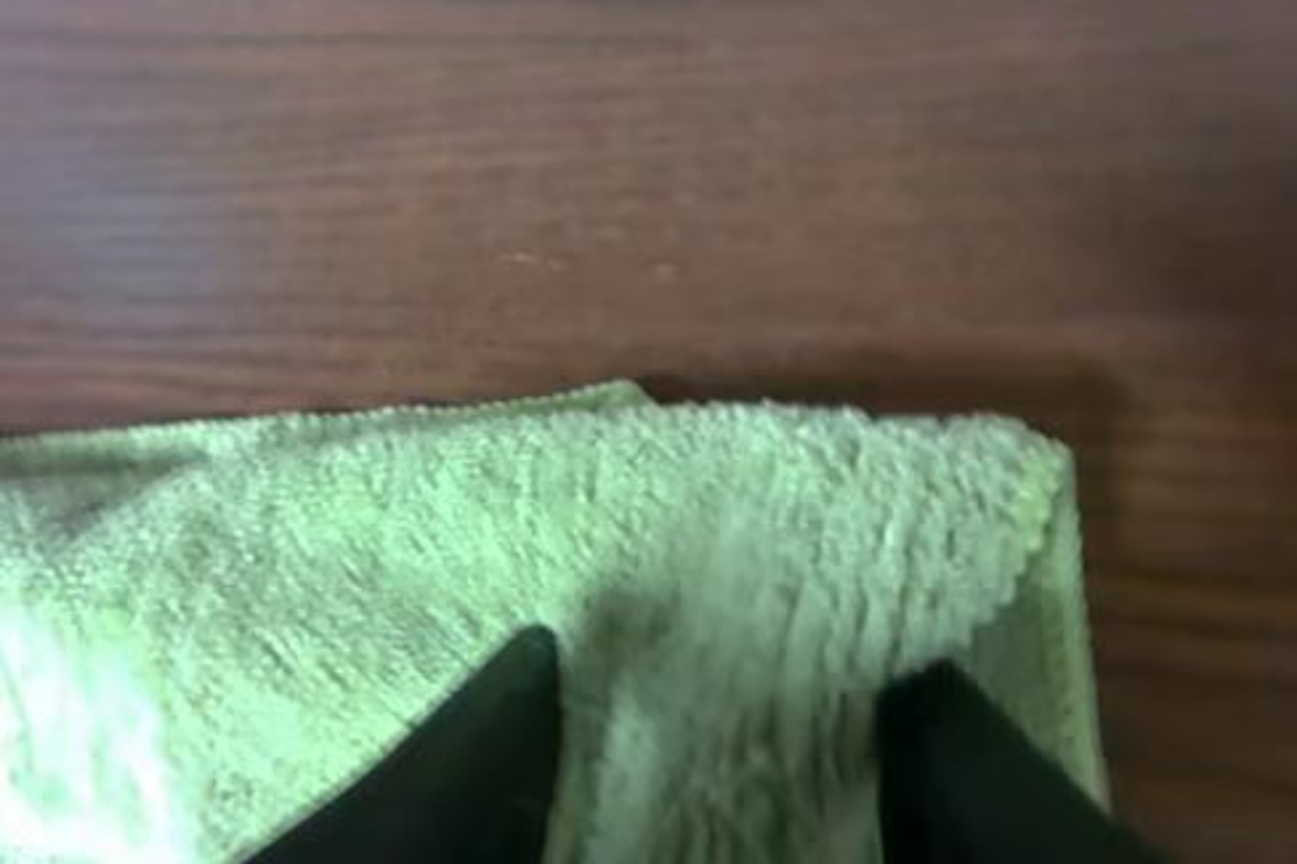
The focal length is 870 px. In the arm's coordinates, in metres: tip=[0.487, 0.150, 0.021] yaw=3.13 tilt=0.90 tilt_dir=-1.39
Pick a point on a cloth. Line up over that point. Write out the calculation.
Cloth: at (187, 599)
Where the gripper would land: (720, 701)
Offset right in the image ≈ -0.086 m
Offset up in the image ≈ 0.016 m
Image right, in the arm's axes = (cos(yaw), sin(yaw)) = (cos(3.13), sin(3.13)) = (-1.000, 0.012)
Image up, in the arm's axes = (-sin(yaw), cos(yaw)) = (-0.012, -1.000)
Move = offset right * image right + offset up * image up = -0.086 * (-1.000, 0.012) + 0.016 * (-0.012, -1.000) = (0.086, -0.017) m
New position = tip + move = (0.487, 0.150) + (0.086, -0.017) = (0.573, 0.133) m
Distance to move = sqrt(0.086^2 + (-0.017)^2) = 0.088 m
Lined up already (within 0.02 m)? 0.088 >= 0.02, so no
